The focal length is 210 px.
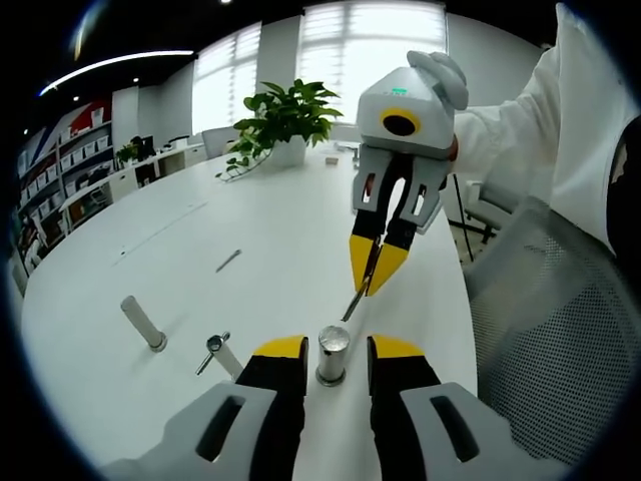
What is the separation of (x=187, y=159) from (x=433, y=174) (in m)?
3.158

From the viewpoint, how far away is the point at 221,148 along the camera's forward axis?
1328 mm

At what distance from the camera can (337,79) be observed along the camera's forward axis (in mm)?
1846

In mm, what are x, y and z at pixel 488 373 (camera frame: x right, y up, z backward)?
(174, -145, -158)

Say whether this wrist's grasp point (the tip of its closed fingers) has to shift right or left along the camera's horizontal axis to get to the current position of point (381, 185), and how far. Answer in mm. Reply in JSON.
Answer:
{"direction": "right", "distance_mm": 36}

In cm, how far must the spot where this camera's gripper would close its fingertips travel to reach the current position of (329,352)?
1.1

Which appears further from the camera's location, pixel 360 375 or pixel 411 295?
pixel 411 295

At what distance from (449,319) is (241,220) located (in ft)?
1.254

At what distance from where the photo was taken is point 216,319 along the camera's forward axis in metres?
0.195

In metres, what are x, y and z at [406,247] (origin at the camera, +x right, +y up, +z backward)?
(0.056, -0.002, -0.158)

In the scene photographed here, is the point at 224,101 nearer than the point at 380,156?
No

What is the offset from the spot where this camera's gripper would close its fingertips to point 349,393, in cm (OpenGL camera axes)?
(0.9, -6.5, -3.0)

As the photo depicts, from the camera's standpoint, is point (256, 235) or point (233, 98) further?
point (233, 98)

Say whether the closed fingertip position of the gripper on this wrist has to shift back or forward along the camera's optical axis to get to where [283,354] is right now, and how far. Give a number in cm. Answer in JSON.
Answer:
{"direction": "back", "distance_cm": 3.2}

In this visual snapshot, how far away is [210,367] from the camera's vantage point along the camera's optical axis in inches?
5.83

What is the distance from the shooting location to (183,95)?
8.384 ft

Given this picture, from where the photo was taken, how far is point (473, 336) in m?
0.189

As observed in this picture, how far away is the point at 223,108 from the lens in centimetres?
250.3

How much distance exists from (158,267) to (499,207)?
229.7 cm

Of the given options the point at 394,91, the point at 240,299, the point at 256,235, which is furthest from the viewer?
the point at 256,235

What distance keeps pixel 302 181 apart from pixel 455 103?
54.1 centimetres

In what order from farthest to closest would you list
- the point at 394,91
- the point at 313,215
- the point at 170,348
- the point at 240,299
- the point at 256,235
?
the point at 313,215
the point at 256,235
the point at 240,299
the point at 170,348
the point at 394,91

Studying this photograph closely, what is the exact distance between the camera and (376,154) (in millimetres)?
170

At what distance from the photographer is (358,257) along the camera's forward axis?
0.172 m

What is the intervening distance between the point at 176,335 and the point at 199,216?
12.00 inches

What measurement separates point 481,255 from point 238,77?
11.621 feet

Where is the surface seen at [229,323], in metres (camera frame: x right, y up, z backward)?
(-0.110, -0.083, -0.194)
